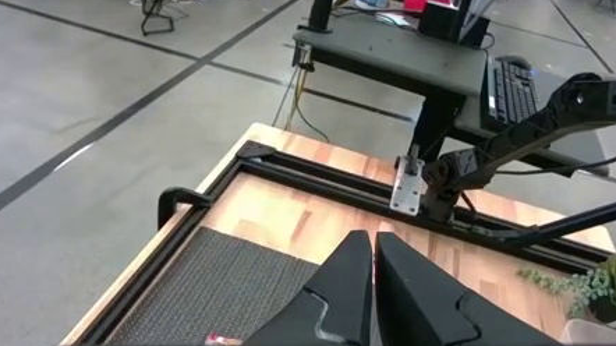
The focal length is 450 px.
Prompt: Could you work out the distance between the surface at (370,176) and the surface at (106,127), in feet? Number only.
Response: 6.2

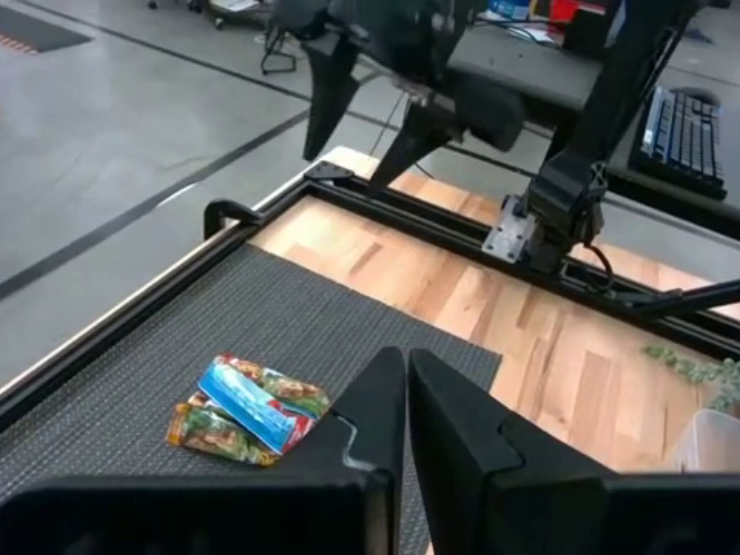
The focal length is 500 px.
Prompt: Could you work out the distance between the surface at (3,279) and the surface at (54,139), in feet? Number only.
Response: 3.4

